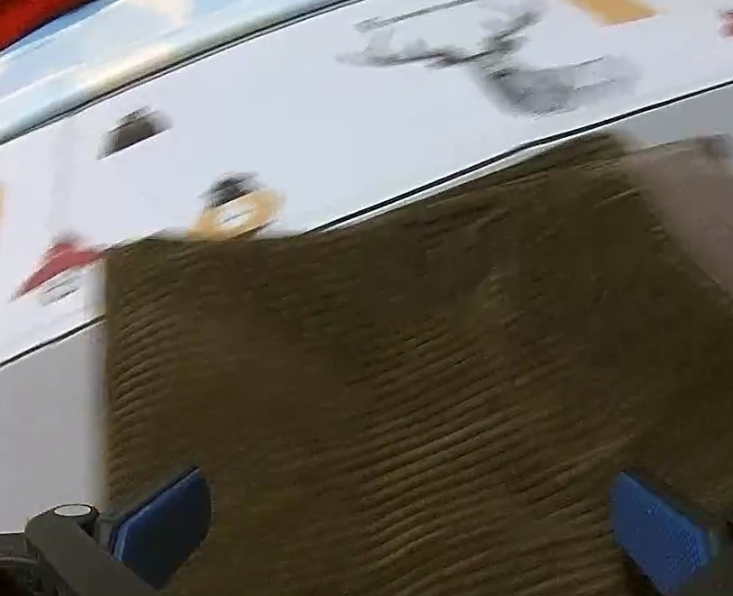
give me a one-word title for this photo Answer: fabric
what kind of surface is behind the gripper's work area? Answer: it's a white surface with blurry colored pictures and thin black lines on it.
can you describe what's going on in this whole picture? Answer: a gripper with two blue-padded fingers is over a big piece of brown, ridged cloth. behind it is a white surface with blurry printed pictures in grey, red and yellow-orange. the view is tilted and a bit smeared by motion.
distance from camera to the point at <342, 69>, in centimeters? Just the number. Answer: 55.2
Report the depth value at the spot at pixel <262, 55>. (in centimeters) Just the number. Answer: 60.2
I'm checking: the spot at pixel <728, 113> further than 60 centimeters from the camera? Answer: No.
